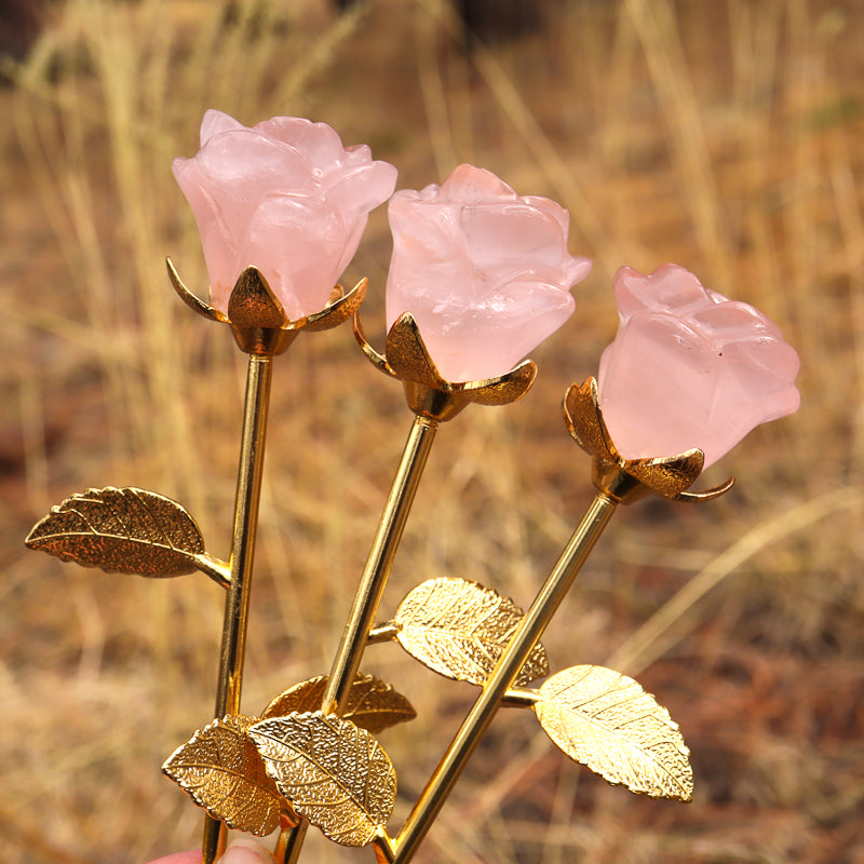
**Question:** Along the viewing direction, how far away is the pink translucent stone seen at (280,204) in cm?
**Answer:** 26.6

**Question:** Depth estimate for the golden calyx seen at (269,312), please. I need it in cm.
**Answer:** 26.8

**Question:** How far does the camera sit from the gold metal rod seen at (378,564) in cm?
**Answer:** 27.6

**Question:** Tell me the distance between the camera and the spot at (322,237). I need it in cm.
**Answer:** 26.8

